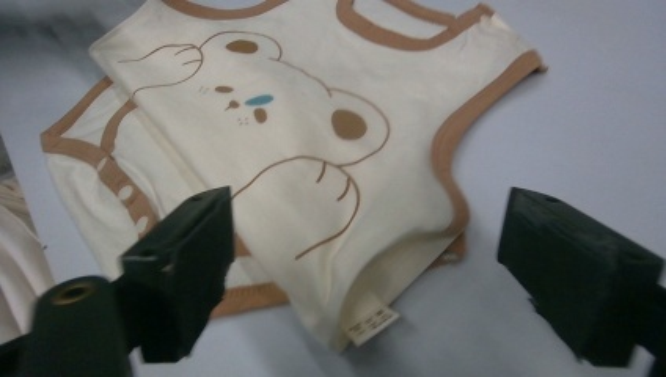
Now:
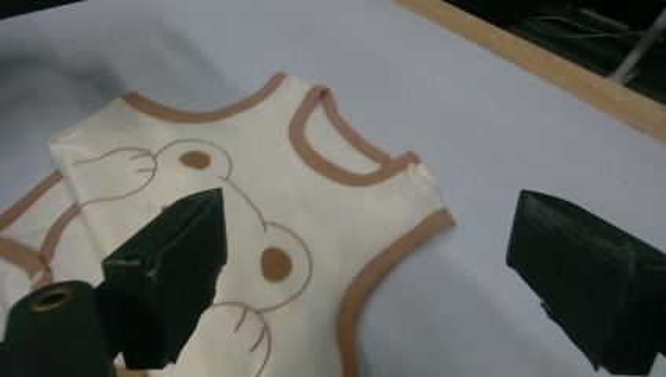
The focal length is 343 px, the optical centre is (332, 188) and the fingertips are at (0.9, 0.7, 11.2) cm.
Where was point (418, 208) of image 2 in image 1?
[501, 56]
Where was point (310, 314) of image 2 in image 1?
[397, 163]
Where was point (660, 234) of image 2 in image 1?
out of view
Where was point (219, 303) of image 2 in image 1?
[295, 157]
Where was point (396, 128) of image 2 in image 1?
out of view
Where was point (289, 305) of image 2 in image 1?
[372, 158]
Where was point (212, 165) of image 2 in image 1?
[261, 50]
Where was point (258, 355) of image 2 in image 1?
[348, 202]
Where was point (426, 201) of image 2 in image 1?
[510, 47]
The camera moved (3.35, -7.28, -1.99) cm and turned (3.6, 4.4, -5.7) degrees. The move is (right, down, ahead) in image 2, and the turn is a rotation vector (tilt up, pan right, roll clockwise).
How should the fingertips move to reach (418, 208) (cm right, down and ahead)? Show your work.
Same point in image 1: (501, 56)
Lens distortion: small
Without the rotation = (501, 56) rotated by (-3.6, -4.4, 5.7) degrees = (477, 99)
Parallax in y = 99 − 208 = -109 px
Pixels from centre = 99 − 188 = -89 px
Depth = (focal length × move down − pixels from centre × move ahead) / parallax = (343 × (-7.28) − (-89) × (-1.99)) / (-109) = (-2497.04 − 177.11) / (-109) = -2674.15 / (-109) = 24.5 cm
Right of the camera = (x − centre x) × depth / focal length = (418 − 332) × 24.5 / 343 = 6.1 cm
Down from the camera = (y − centre y) × depth / focal length = (208 − 188) × 24.5 / 343 = 1.4 cm
From the fingertips = (right, down, depth) − fingertips = (6.1, 1.4, 24.5) − (0.9, 0.7, 11.2) = (5.2, 0.7, 13.3) cm
Would closing now pinch that exact spot? no
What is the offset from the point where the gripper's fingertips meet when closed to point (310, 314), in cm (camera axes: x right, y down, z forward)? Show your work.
Same point in image 1: (397, 163)
Lens distortion: small
Without the rotation = (397, 163) rotated by (-3.6, -4.4, 5.7) degrees = (371, 190)
Parallax in y = 190 − 314 = -124 px
Pixels from centre = 190 − 188 = 2 px
Depth = (focal length × move down − pixels from centre × move ahead) / parallax = (343 × (-7.28) − 2 × (-1.99)) / (-124) = (-2497.04 − (-3.98)) / (-124) = -2493.06 / (-124) = 20.1 cm
Right of the camera = (x − centre x) × depth / focal length = (310 − 332) × 20.1 / 343 = -1.3 cm
Down from the camera = (y − centre y) × depth / focal length = (314 − 188) × 20.1 / 343 = 7.4 cm
From the fingertips = (right, down, depth) − fingertips = (-1.3, 7.4, 20.1) − (0.9, 0.7, 11.2) = (-2.2, 6.7, 8.9) cm
Would closing now pinch that exact spot? no
